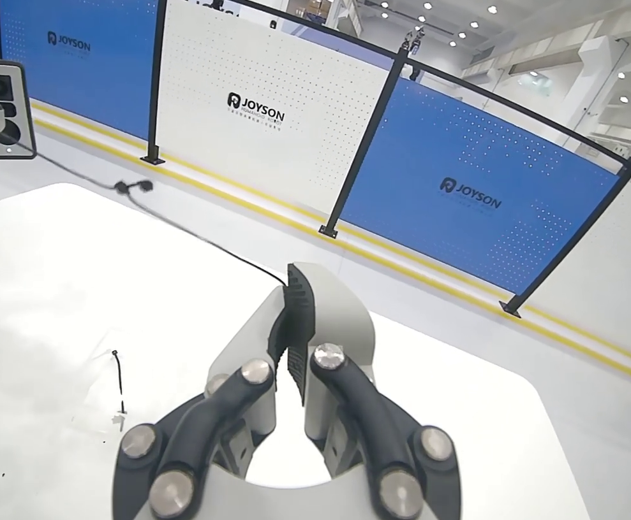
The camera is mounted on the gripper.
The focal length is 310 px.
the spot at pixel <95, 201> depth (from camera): 54 cm
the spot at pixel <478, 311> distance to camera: 211 cm
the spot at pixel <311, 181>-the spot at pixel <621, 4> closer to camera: The spot at pixel <311, 181>
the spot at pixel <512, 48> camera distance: 459 cm
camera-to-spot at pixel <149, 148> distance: 154 cm
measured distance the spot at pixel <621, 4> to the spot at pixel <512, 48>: 157 cm
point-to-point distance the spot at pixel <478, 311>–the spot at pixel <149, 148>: 220 cm
